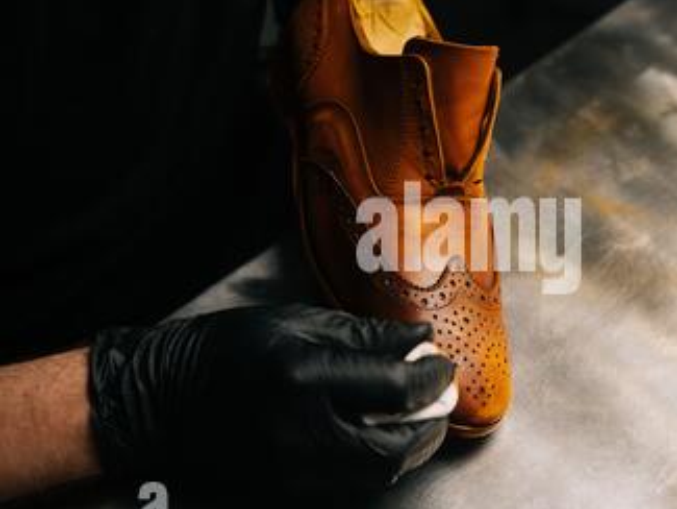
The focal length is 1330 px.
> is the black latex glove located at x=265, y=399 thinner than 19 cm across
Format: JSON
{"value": true}
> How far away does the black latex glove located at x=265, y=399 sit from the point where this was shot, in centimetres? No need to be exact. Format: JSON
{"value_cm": 61}
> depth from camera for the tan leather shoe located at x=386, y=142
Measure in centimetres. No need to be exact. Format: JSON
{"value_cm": 70}
